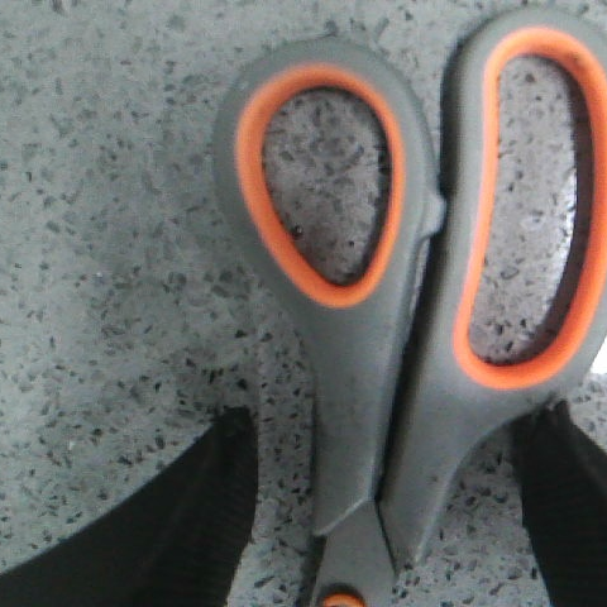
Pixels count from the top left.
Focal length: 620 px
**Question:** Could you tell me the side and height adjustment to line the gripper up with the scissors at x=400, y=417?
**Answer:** Right by 1 millimetre, up by 4 millimetres

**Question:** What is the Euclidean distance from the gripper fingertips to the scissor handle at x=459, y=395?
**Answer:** 17 millimetres

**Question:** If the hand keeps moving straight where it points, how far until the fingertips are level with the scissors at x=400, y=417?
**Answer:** 7 millimetres

